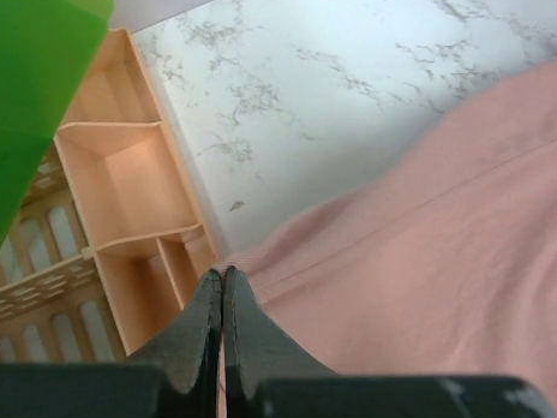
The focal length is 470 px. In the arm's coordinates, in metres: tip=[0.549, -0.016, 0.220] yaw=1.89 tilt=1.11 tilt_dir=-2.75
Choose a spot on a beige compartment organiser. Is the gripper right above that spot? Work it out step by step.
Beige compartment organiser: pixel (151, 249)
Spot straight below the gripper: (268, 310)
Gap right in the image ≈ -0.073 m
Gap up in the image ≈ 0.039 m
Image right, in the arm's axes = (cos(yaw), sin(yaw)) = (cos(1.89), sin(1.89)) = (-0.314, 0.949)
Image up, in the arm's axes = (-sin(yaw), cos(yaw)) = (-0.949, -0.314)
Move = gap right · image right + gap up · image up = -0.073 · (-0.314, 0.949) + 0.039 · (-0.949, -0.314) = (-0.014, -0.082) m
New position = tip + move = (0.549, -0.016) + (-0.014, -0.082) = (0.535, -0.098) m
Length of the move = √((-0.014)² + (-0.082)²) = 0.083 m
Lined up (within 0.02 m)? 0.083 ≥ 0.02, so no
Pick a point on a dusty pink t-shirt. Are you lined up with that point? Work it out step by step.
Dusty pink t-shirt: pixel (463, 264)
Spot straight below the gripper: (268, 310)
Gap right in the image ≈ 0.140 m
Gap up in the image ≈ 0.031 m
Image right, in the arm's axes = (cos(yaw), sin(yaw)) = (cos(1.89), sin(1.89)) = (-0.314, 0.949)
Image up, in the arm's axes = (-sin(yaw), cos(yaw)) = (-0.949, -0.314)
Move = gap right · image right + gap up · image up = 0.140 · (-0.314, 0.949) + 0.031 · (-0.949, -0.314) = (-0.073, 0.123) m
New position = tip + move = (0.549, -0.016) + (-0.073, 0.123) = (0.476, 0.107) m
Length of the move = √((-0.073)² + 0.123²) = 0.143 m
Lined up (within 0.02 m)? 0.143 ≥ 0.02, so no
